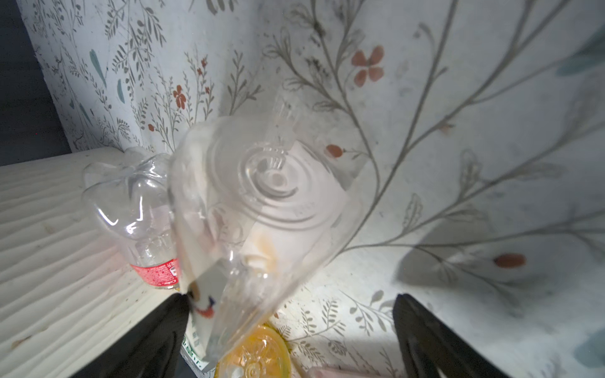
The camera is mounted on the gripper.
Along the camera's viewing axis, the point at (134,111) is 19.5 cm out.
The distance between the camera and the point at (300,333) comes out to 17.6 cm.
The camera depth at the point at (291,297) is 16.1 cm.
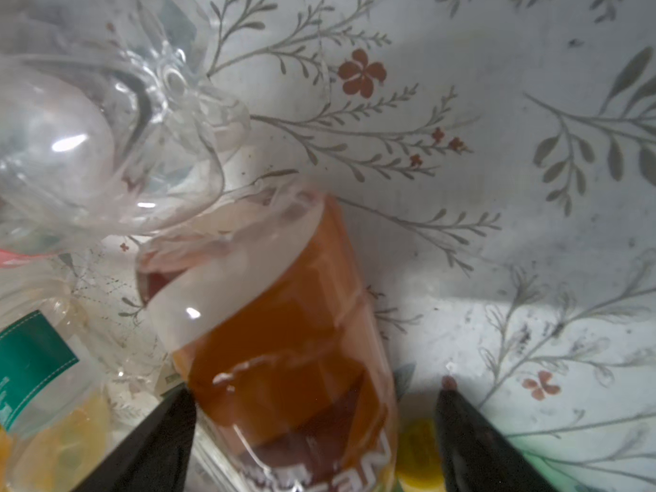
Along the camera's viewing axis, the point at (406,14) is 9.7 cm out.
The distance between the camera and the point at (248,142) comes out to 11.8 cm.
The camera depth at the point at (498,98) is 10.1 cm.
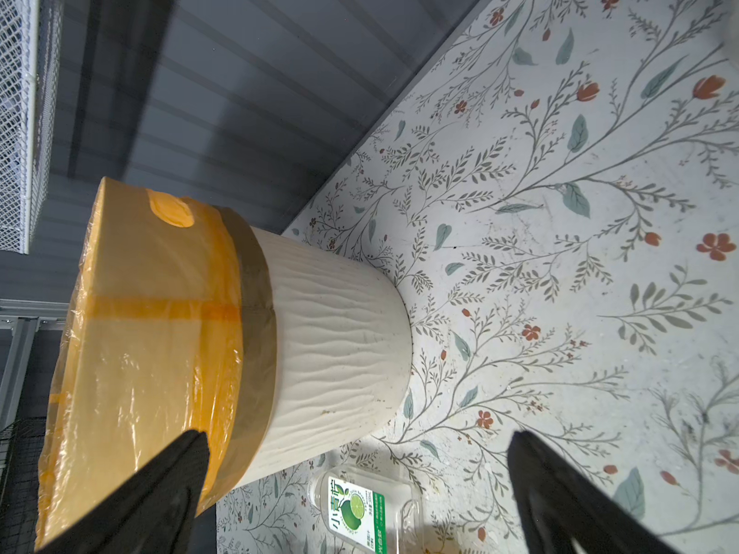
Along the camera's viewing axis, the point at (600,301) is 25.1 cm out.
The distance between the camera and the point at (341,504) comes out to 36.6 cm.
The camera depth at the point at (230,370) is 20.2 cm.
